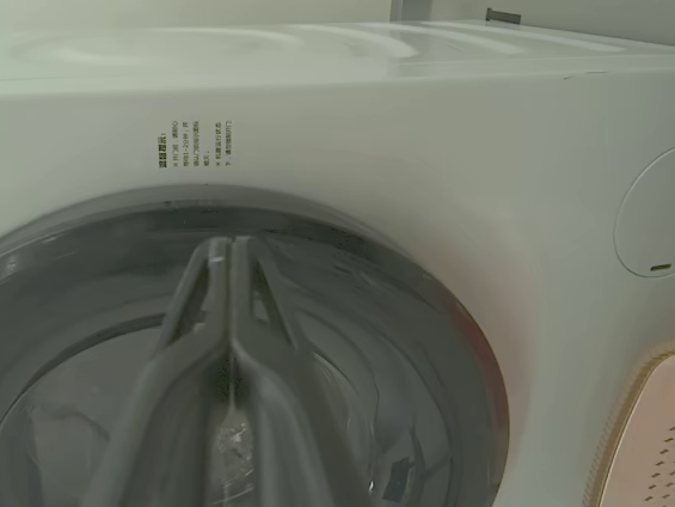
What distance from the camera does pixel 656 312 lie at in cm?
49.0

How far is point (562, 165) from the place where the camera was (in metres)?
0.400

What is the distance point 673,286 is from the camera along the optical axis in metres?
0.480

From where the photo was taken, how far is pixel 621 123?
0.395 meters

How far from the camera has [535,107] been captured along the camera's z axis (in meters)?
0.374
